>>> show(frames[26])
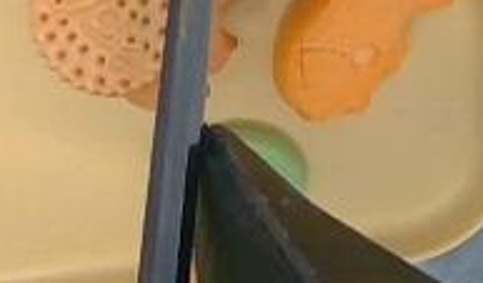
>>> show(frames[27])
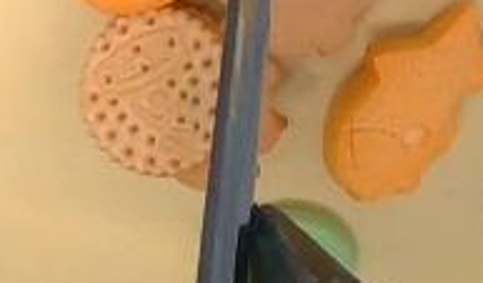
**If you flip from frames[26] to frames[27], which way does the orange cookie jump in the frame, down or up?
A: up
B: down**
B

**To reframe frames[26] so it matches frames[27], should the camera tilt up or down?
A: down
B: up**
B

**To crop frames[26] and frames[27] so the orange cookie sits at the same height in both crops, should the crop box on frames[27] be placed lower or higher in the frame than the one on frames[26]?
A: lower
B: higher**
A

